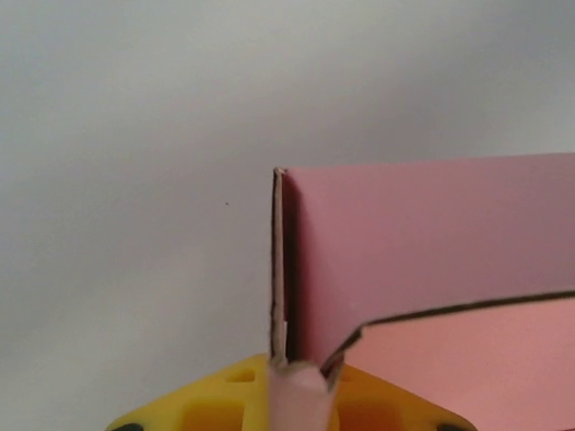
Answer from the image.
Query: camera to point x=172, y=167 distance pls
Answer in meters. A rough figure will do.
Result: Around 0.25 metres.
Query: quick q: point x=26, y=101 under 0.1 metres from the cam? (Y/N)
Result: N.
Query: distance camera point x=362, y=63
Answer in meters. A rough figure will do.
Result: Around 0.26 metres.
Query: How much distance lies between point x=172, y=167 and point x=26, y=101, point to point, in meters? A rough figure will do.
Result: Around 0.10 metres.
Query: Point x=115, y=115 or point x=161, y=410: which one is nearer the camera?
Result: Point x=161, y=410.
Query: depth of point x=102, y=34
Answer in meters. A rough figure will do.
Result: Around 0.26 metres.
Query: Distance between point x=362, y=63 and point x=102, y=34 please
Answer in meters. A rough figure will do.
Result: Around 0.16 metres.
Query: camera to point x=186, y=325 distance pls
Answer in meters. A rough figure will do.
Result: Around 0.23 metres.
